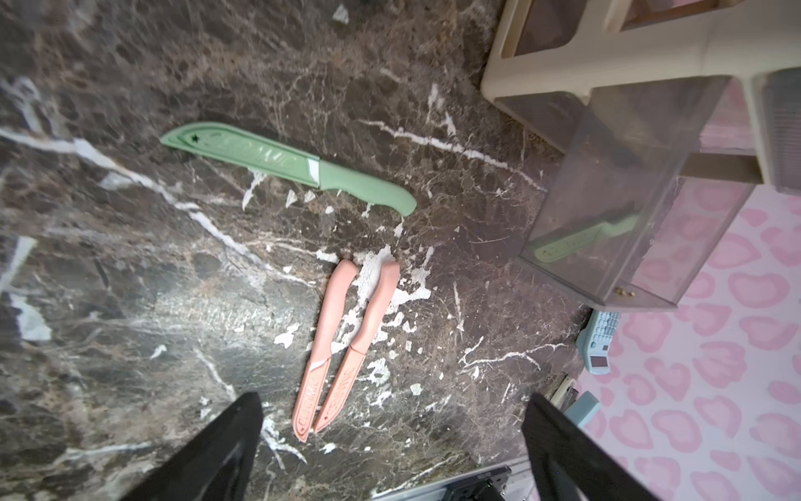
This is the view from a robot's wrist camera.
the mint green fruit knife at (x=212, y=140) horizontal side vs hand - Left.
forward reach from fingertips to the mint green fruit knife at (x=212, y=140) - 10 centimeters.
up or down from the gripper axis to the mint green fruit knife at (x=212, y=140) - Up.
